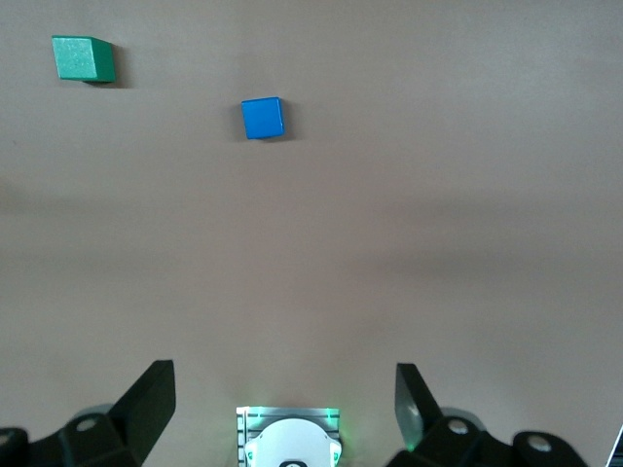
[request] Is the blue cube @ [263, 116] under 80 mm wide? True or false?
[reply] true
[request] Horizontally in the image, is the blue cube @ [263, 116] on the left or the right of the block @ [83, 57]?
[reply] right
